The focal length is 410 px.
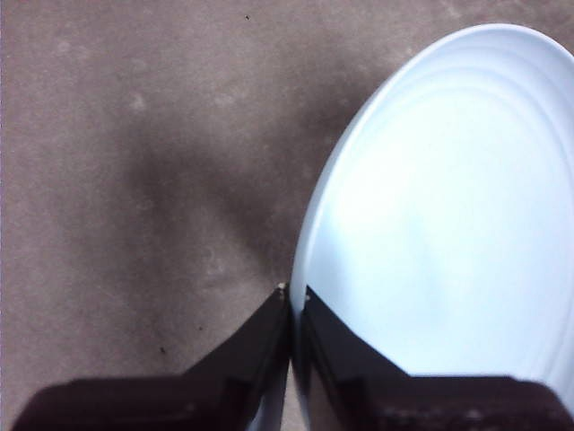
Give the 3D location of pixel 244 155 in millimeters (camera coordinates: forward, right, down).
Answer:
(345, -42, -51)

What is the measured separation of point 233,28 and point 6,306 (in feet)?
0.97

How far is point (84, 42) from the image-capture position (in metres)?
0.36

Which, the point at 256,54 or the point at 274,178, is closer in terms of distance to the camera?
the point at 274,178

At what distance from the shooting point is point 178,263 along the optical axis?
12.24 inches

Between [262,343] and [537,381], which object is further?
[537,381]

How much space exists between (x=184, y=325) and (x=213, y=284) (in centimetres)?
3.6

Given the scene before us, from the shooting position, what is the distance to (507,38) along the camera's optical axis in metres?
0.16

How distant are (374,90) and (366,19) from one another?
83mm

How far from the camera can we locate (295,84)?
0.38 m

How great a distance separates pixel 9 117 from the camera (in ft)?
1.08

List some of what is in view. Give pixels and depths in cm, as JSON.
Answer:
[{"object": "plate", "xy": [439, 216], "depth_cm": 17.1}]

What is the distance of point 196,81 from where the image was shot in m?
0.36

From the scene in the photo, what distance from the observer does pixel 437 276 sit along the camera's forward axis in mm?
174

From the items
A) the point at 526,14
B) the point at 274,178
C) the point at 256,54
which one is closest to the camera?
the point at 274,178

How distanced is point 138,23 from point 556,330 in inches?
15.55

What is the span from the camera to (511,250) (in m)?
0.19

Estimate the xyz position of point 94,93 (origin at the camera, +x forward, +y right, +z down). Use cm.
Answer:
(34.5, -16.8, -10.3)
